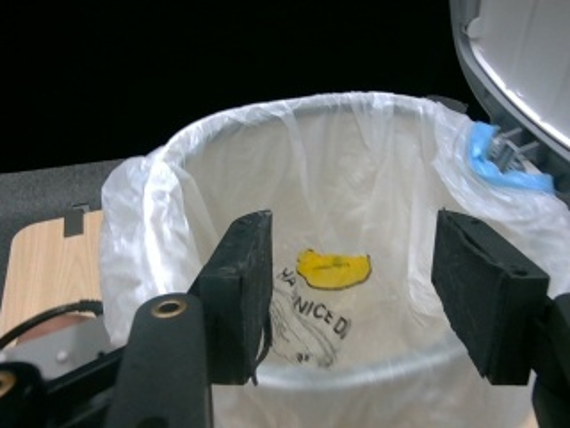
Operator: Can the hand, opened 50 mm, get around the yellow scrap at (332,268)? Write 1 for yes and 0 for no.
Robot: 1
Operator: Tell me the distance between the camera and the yellow scrap at (332,268).
Robot: In camera coordinates, the yellow scrap at (332,268) has a depth of 294 mm.
